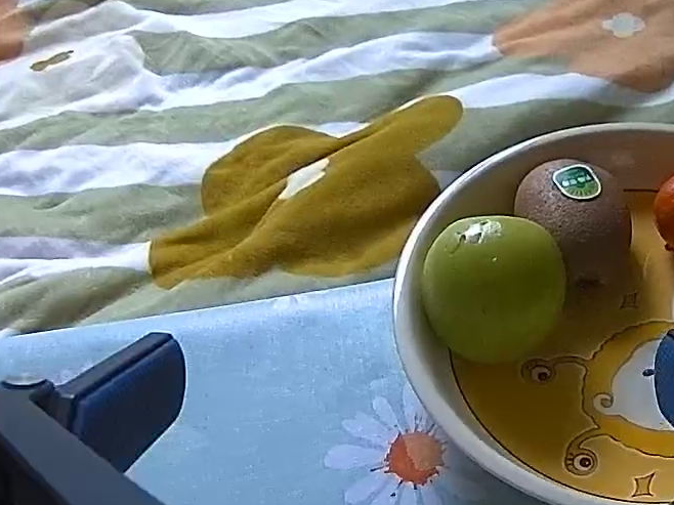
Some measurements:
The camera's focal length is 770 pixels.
Would the bowl at (570, 425) be left of centre in a horizontally flipped copy of this image?
Yes.
If you read the photo like a line of English text, does the bowl at (570, 425) come before or after the middle?
After.
If you guide a person sharing the camera's view toward the green apple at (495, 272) by clock directions, with 12 straight ahead, is it closer to 9 o'clock or 3 o'clock?
3 o'clock.
